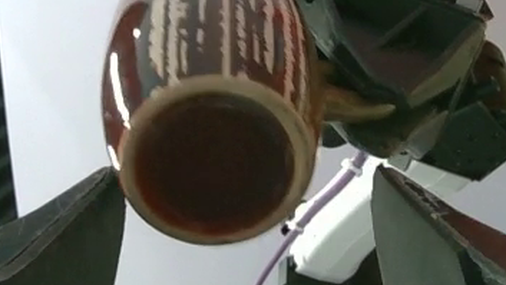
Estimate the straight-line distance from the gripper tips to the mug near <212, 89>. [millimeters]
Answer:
46 millimeters
